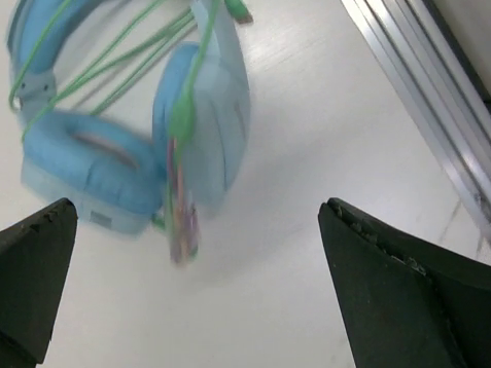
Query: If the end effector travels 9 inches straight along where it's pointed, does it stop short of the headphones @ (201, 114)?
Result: no
